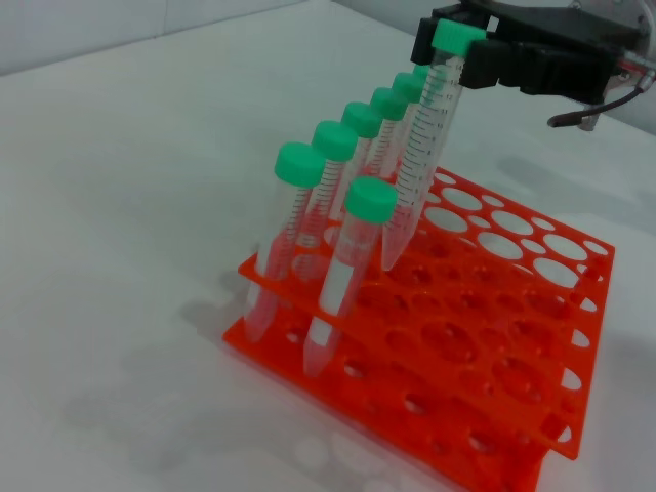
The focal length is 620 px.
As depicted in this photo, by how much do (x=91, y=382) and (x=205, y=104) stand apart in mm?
313

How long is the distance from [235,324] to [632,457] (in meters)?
0.225

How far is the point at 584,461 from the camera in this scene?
328 millimetres

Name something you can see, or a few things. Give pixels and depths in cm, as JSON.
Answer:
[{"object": "rack", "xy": [492, 350], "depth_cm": 31.2}]

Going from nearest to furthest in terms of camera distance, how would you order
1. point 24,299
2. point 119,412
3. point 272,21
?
point 119,412
point 24,299
point 272,21

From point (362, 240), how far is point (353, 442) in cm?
10.1

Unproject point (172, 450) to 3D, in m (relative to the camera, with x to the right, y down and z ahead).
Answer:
(-0.063, 0.086, 0.268)

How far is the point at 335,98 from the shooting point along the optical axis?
630 mm

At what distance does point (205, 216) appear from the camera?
40.7cm

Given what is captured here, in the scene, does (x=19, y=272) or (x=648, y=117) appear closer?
(x=19, y=272)

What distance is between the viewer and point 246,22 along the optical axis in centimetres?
73.8

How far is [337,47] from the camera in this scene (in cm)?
75.9

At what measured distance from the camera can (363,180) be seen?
0.256 metres

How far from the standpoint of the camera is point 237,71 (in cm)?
61.4

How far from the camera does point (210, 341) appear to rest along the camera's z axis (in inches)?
12.70

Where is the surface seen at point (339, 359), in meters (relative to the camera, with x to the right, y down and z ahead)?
(0.010, 0.057, 0.325)

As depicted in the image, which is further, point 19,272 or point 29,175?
point 29,175

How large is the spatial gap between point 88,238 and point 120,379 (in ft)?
0.346
